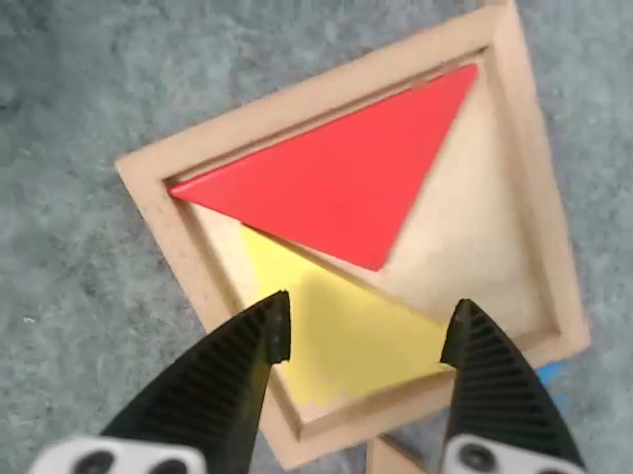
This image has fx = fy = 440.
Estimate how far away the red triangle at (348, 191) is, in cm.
14.5
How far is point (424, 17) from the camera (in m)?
0.13
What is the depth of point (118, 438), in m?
0.07
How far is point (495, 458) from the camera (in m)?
0.07
